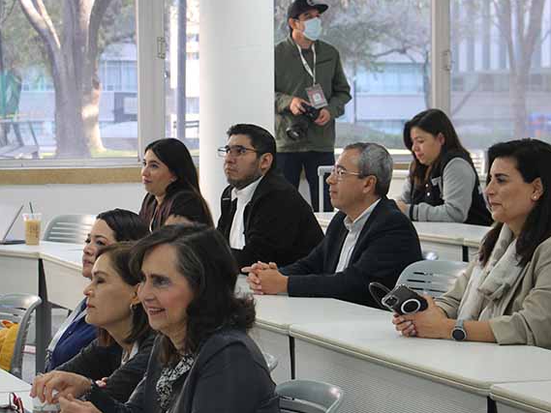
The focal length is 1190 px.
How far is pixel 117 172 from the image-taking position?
32.4ft

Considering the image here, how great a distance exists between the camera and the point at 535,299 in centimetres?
364

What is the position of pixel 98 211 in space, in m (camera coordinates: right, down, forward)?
(-1.47, 0.04, 9.80)

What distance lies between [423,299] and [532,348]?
39 centimetres

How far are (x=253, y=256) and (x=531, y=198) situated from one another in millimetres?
2056

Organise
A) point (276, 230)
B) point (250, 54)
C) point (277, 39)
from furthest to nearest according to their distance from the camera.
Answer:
1. point (277, 39)
2. point (250, 54)
3. point (276, 230)

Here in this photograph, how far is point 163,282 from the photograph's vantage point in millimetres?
2892

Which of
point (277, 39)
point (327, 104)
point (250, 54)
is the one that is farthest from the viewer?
point (277, 39)

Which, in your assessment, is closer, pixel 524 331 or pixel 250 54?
pixel 524 331

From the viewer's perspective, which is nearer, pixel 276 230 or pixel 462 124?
pixel 276 230

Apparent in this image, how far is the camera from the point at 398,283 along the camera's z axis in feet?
14.8

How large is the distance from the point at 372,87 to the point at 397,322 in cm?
706

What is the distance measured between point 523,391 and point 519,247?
90cm

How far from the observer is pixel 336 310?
444 centimetres

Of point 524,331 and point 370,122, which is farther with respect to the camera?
point 370,122

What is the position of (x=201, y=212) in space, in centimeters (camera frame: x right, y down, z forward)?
(-36, 3, 574)

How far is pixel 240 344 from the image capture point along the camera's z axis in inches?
110

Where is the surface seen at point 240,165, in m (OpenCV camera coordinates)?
(-0.17, -0.20, 5.77)

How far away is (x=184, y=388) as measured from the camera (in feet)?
9.27

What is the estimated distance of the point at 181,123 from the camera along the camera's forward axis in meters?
10.1

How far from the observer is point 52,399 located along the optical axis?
3038 millimetres

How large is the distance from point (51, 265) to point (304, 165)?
2581mm

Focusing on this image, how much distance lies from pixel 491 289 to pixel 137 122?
655 cm
